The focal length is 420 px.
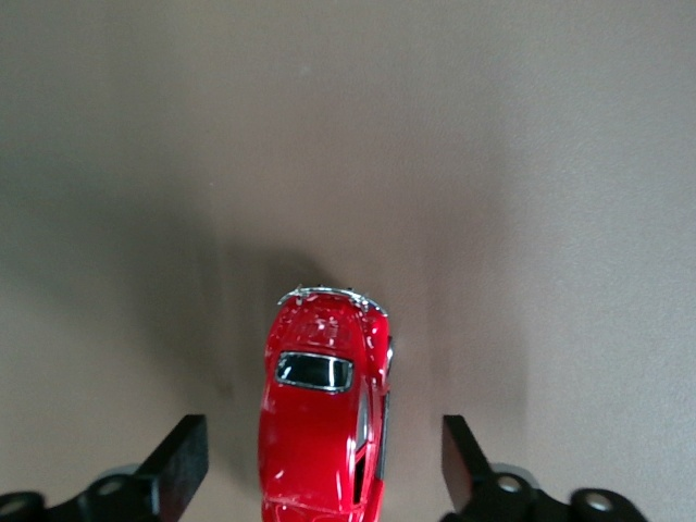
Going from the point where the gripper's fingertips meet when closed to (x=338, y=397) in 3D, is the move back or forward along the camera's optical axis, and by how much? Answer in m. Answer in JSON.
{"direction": "back", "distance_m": 0.035}

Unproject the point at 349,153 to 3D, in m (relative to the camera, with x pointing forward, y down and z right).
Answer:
(0.145, -0.039, -0.001)

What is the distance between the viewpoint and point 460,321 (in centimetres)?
14.8

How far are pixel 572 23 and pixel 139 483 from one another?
17.8 cm

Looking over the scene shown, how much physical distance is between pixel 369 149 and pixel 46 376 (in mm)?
186

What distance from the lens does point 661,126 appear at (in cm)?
12.3

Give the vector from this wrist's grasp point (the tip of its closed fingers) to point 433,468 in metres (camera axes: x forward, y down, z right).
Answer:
(-0.002, 0.016, 0.042)

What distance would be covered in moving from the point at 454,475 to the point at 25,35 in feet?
0.742

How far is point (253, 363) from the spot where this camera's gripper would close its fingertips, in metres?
0.037

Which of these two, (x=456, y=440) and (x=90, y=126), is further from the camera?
(x=90, y=126)

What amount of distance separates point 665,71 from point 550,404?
10.9cm

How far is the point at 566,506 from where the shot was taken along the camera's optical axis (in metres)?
0.102

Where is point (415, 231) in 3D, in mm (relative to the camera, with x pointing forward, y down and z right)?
(145, -12, 22)

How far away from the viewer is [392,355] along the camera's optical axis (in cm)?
15.6

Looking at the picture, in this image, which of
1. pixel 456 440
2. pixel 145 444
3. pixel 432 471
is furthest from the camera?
pixel 145 444

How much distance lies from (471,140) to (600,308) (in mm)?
69

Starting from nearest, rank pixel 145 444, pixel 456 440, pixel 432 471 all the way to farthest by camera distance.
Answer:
pixel 456 440, pixel 432 471, pixel 145 444

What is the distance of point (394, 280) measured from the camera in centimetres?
15.1

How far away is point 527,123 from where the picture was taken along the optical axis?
0.429ft

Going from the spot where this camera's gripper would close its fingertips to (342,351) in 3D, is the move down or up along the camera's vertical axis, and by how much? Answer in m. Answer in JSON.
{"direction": "up", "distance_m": 0.036}

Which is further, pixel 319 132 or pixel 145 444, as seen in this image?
pixel 145 444

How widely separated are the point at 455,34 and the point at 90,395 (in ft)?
0.699

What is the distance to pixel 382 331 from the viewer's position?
0.467ft

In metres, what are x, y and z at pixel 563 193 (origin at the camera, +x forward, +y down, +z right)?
(0.132, -0.023, 0.067)

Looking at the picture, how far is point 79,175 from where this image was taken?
0.172 m

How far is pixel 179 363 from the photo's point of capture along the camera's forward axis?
0.588ft
